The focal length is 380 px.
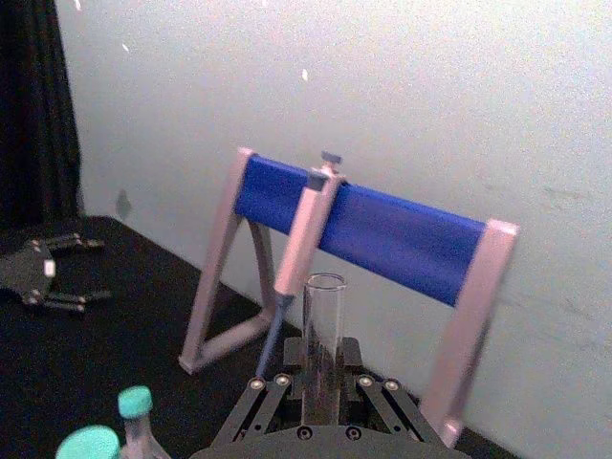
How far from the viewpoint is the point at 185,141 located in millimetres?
661

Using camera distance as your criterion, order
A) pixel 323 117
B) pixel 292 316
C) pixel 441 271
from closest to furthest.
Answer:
pixel 441 271 → pixel 323 117 → pixel 292 316

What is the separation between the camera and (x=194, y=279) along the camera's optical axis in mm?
672

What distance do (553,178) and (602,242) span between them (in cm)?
6.9

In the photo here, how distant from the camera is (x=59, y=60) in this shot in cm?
86.0

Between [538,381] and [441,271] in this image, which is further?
[538,381]

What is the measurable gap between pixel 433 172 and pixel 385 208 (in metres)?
0.112

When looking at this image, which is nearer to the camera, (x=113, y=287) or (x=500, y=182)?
(x=500, y=182)

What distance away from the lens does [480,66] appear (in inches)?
13.92

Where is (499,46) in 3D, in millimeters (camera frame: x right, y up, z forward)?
(179, 167, 340)

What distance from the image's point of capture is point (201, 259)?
0.709m

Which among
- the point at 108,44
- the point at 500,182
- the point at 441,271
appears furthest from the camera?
the point at 108,44

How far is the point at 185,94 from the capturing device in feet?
2.082

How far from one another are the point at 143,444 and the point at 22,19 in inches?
37.42

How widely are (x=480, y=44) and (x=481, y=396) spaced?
1.216 ft

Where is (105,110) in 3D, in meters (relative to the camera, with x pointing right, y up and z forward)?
(-0.429, 0.259, 0.810)

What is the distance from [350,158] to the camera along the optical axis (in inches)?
18.23

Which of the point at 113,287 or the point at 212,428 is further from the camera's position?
the point at 113,287

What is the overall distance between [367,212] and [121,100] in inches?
25.74

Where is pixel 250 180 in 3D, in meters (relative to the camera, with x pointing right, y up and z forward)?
(-0.060, 0.055, 0.420)

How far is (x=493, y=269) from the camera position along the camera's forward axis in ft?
0.882

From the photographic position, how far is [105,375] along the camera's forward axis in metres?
0.443

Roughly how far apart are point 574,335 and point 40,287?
527 millimetres
